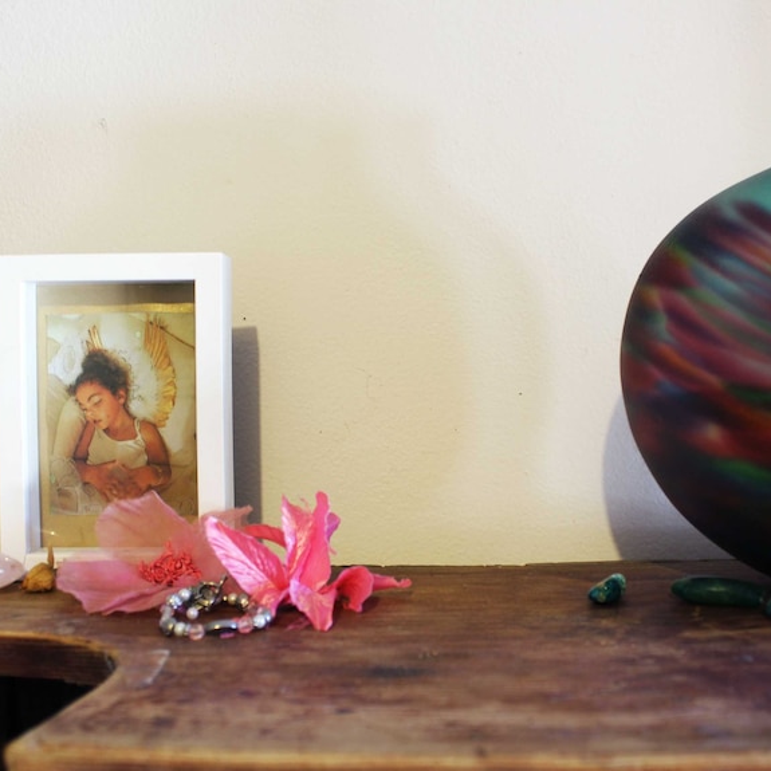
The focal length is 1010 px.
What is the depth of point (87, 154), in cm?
66.6
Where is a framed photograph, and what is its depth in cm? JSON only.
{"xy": [110, 392], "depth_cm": 60.1}
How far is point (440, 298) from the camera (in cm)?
65.4
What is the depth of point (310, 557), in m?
0.512
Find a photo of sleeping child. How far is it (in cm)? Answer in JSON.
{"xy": [117, 414], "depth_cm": 60.1}
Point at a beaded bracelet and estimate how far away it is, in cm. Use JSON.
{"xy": [207, 602], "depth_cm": 51.2}
